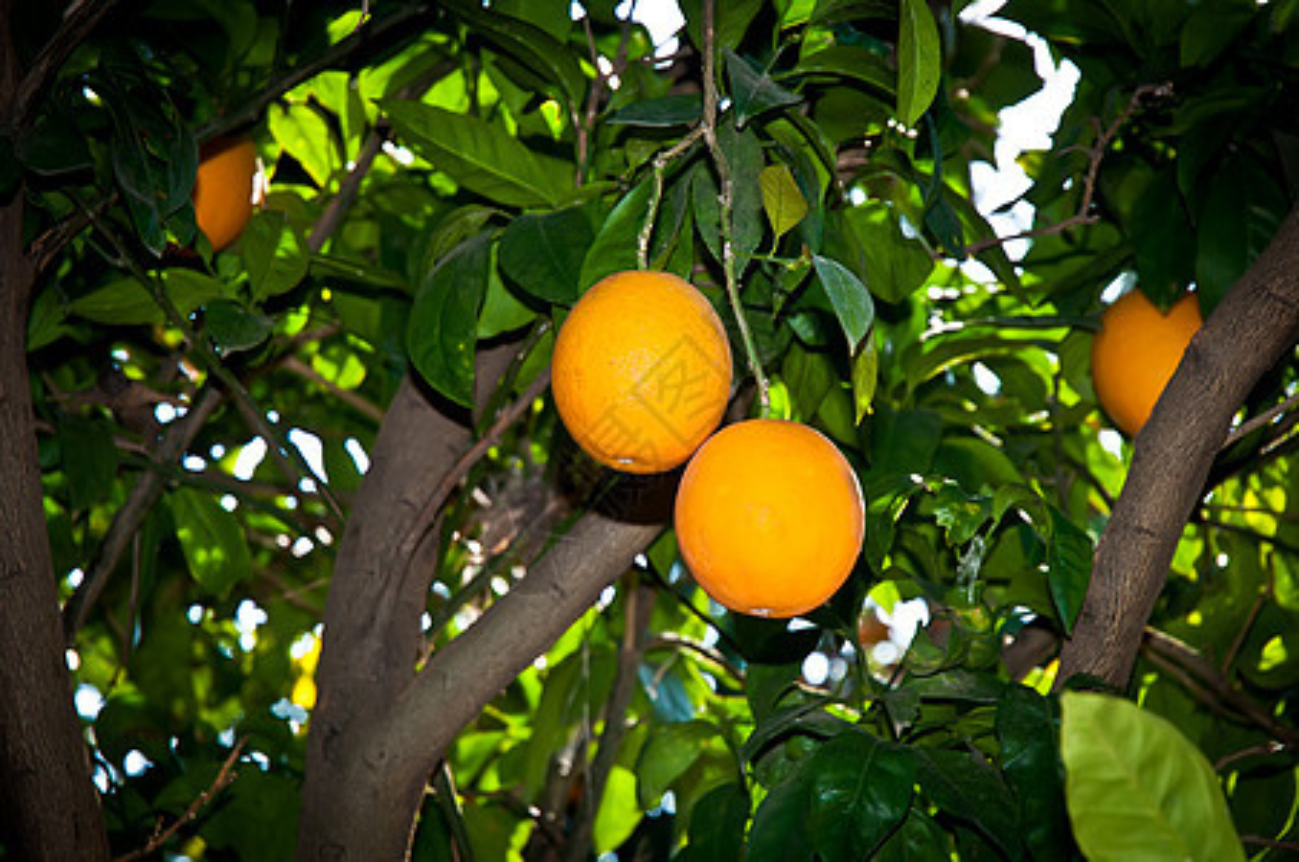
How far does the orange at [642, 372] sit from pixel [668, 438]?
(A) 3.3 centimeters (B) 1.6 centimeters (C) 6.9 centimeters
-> (A)
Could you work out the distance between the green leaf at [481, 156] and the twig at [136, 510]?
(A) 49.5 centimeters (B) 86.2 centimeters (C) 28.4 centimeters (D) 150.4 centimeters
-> (C)
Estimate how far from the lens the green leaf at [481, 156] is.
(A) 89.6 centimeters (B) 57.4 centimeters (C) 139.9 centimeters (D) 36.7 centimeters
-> (A)
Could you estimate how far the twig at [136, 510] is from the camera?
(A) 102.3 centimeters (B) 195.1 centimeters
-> (A)
